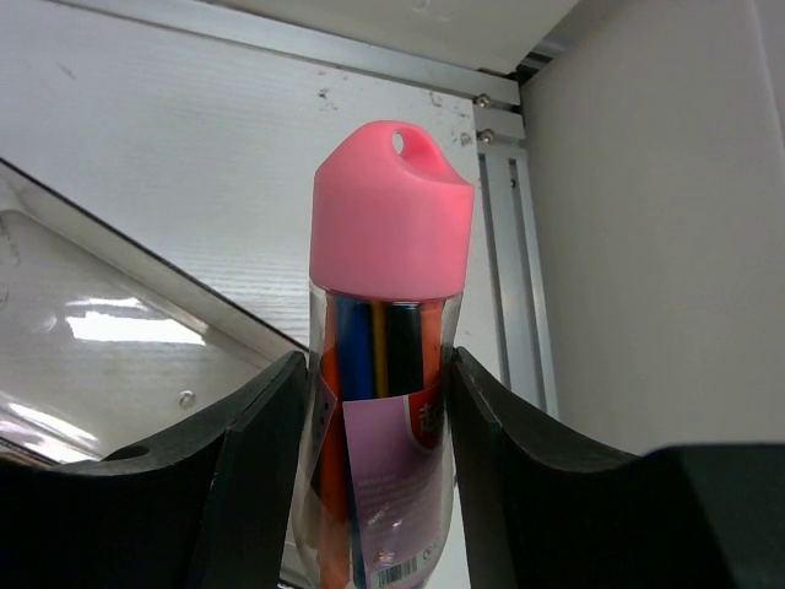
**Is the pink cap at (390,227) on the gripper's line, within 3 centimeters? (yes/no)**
No.

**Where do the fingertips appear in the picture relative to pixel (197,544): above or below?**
Above.

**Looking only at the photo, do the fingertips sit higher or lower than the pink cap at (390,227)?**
Lower.

